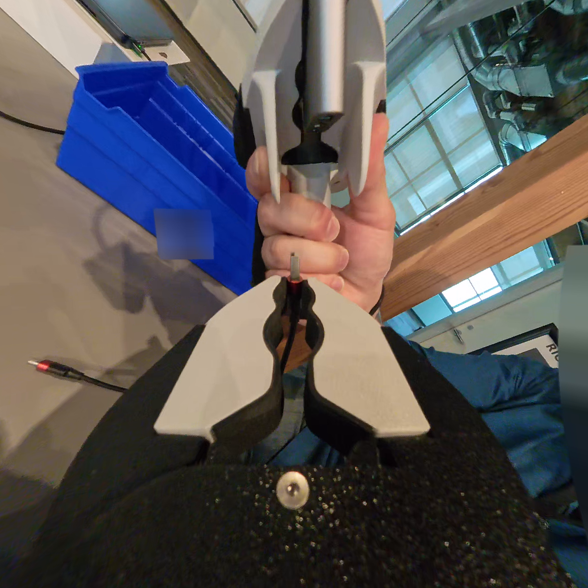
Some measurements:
**Question:** Are the camera and the spot at 241,99 separated by more than 0.086m?
**Answer:** yes

**Question:** Are the camera and the spot at 412,142 separated by more than 3m?
**Answer:** yes

**Question:** Are the camera and the spot at 208,195 separated by more than 0.2m?
**Answer:** yes

**Question:** Are the camera and the spot at 48,255 separated by more than 0.13m?
**Answer:** yes

**Question:** Are the camera and the spot at 259,308 separated by more than 0.2m?
**Answer:** no

**Question:** Are the camera and the spot at 167,398 separated by more than 0.03m?
**Answer:** yes

**Question:** Work out how far the spot at 272,331 is from the camera's viewpoint. (Unit: m) Leave out the unit.
**Answer:** 0.096

